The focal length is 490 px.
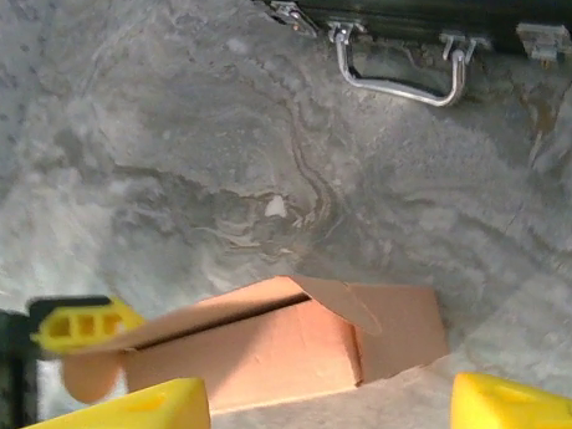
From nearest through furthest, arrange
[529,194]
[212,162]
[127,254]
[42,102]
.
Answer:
1. [529,194]
2. [212,162]
3. [127,254]
4. [42,102]

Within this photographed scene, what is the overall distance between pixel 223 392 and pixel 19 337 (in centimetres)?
10.1

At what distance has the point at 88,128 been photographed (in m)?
0.61

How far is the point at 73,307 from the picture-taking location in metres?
0.26

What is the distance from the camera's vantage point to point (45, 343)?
0.24 m

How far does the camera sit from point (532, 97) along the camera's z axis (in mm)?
274

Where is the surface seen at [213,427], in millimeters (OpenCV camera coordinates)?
(-54, 159, 367)

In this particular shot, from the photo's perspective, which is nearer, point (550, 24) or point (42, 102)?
point (550, 24)

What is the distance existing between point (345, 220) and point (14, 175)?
57.0 cm

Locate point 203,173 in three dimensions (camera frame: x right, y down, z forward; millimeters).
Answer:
(-74, -37, 449)

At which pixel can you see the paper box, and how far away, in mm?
[285,352], 209 mm

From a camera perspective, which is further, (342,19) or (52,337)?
(342,19)

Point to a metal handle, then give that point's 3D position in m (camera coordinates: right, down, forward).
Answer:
(403,77), at (0.083, -0.096, 0.335)

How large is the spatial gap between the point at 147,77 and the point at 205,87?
0.11m

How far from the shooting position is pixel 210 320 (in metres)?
0.22

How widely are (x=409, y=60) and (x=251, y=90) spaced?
0.502 feet

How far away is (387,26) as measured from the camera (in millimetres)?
315

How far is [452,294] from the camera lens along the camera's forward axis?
10.88 inches

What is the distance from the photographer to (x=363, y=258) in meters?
0.32
